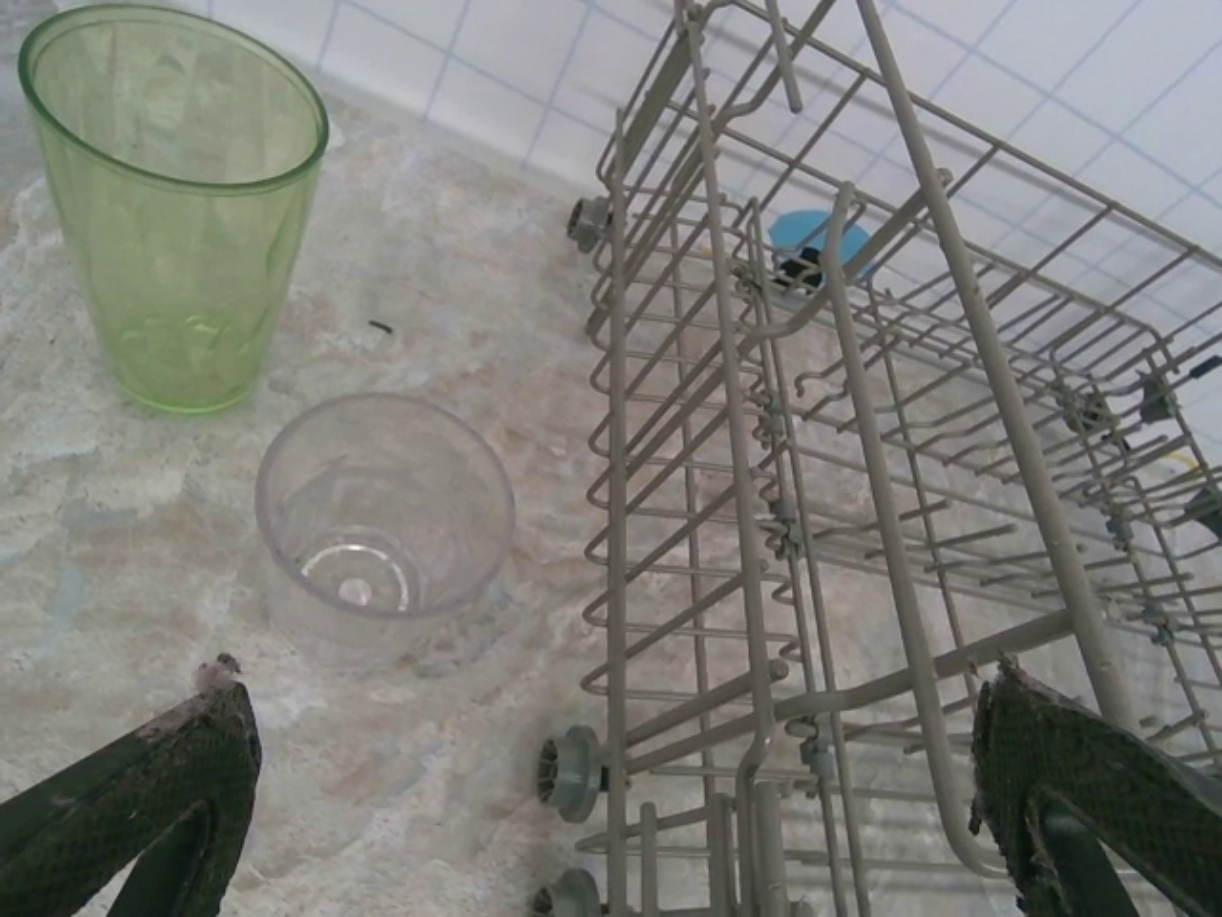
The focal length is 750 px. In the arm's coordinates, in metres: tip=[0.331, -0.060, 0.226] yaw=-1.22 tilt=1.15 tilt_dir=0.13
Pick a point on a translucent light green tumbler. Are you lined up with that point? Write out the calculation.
Translucent light green tumbler: at (180, 132)
Going straight down, the gripper lands at: (339, 887)
Gap right in the picture: about -0.119 m
Gap up in the picture: about 0.226 m
Picture right, in the arm's axes = (cos(yaw), sin(yaw)) = (cos(-1.22), sin(-1.22)) = (0.344, -0.939)
Picture up, in the arm's axes = (-sin(yaw), cos(yaw)) = (0.939, 0.344)
Move = gap right * picture right + gap up * picture up = -0.119 * (0.344, -0.939) + 0.226 * (0.939, 0.344) = (0.171, 0.189) m
Goal = tip + move = (0.331, -0.060) + (0.171, 0.189) = (0.502, 0.129) m
Length of the move = sqrt(0.171^2 + 0.189^2) = 0.255 m
Lined up (within 0.02 m)? 0.255 >= 0.02, so no
